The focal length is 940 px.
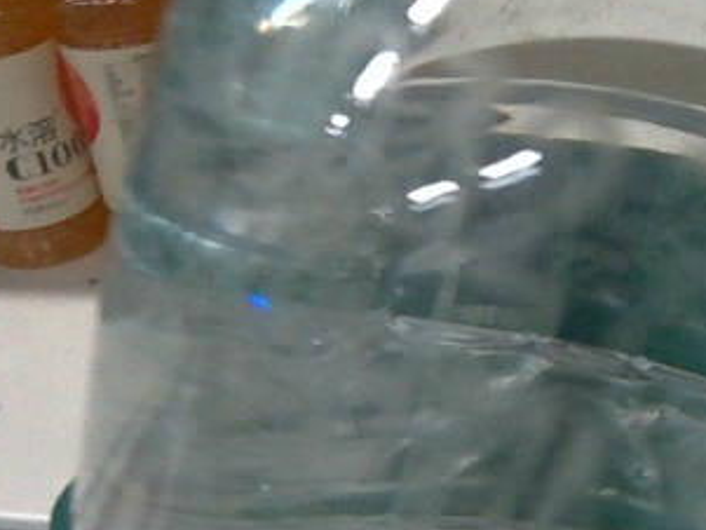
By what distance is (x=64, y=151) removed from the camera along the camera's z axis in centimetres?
45.1

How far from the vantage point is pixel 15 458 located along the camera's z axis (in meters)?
0.361

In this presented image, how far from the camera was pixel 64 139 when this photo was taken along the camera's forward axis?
0.450 meters

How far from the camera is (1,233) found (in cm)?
46.2
